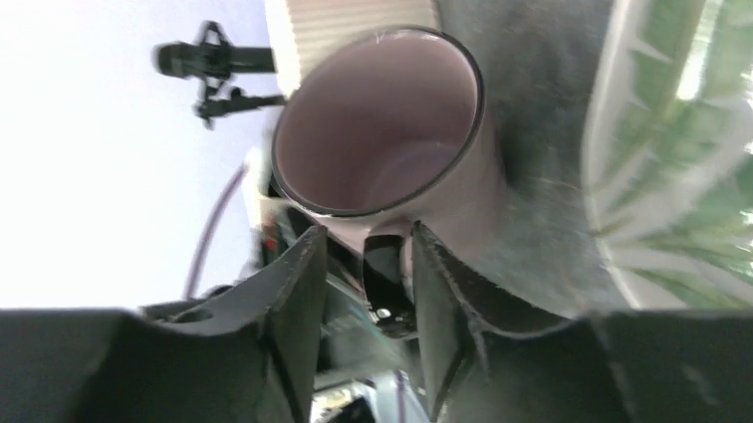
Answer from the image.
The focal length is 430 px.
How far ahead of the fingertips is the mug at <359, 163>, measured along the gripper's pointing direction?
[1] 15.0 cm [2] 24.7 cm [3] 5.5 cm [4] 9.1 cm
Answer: [3] 5.5 cm
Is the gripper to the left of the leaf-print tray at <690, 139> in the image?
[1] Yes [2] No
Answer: [1] Yes
